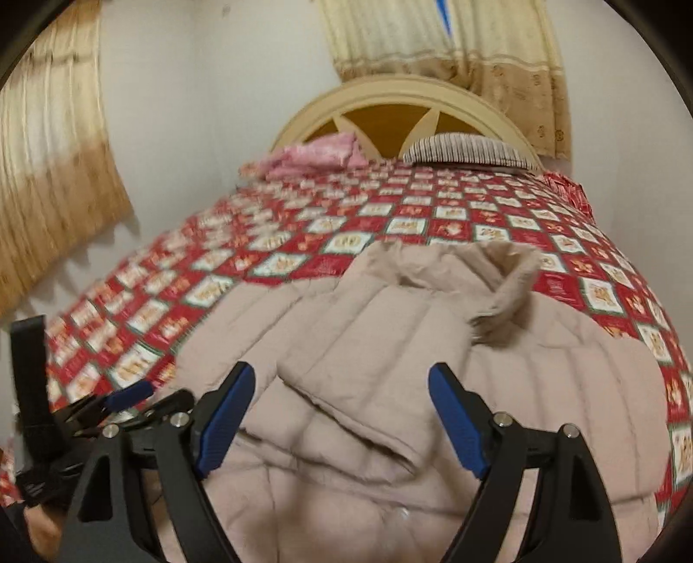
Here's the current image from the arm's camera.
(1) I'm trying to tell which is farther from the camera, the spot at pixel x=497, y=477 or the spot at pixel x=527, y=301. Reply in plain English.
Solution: The more distant is the spot at pixel x=527, y=301.
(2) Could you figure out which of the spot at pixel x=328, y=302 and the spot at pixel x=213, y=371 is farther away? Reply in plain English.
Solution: The spot at pixel x=328, y=302 sits farther back.
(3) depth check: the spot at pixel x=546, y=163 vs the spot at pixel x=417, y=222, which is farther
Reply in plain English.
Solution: The spot at pixel x=546, y=163, by depth.
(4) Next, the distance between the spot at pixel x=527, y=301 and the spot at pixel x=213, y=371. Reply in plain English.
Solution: ~36.9 cm
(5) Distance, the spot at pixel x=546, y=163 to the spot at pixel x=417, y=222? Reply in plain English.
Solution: Around 134.4 cm.
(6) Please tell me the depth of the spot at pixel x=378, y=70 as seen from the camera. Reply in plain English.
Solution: 118.5 cm or so.
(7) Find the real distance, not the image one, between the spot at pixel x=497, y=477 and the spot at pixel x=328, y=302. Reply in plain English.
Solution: They're about 28.0 cm apart.
